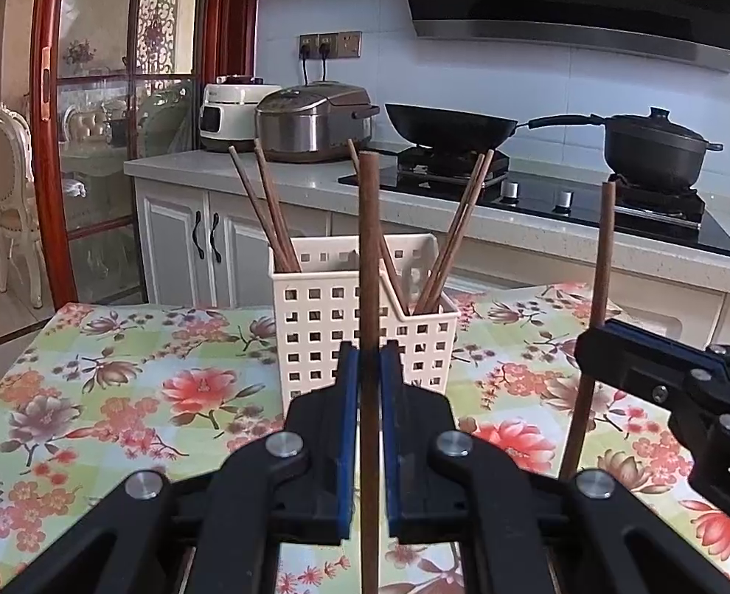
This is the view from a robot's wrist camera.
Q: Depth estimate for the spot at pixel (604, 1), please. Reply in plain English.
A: The estimated depth of the spot at pixel (604, 1) from the camera is 795mm.
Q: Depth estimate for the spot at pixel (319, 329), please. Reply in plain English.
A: The estimated depth of the spot at pixel (319, 329) from the camera is 340mm.
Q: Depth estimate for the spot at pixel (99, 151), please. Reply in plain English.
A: The estimated depth of the spot at pixel (99, 151) from the camera is 1274mm.
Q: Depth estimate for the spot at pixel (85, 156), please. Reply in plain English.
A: The estimated depth of the spot at pixel (85, 156) from the camera is 1230mm.
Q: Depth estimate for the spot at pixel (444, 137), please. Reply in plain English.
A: The estimated depth of the spot at pixel (444, 137) from the camera is 908mm.
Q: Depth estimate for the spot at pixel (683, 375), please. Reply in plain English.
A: The estimated depth of the spot at pixel (683, 375) from the camera is 115mm.
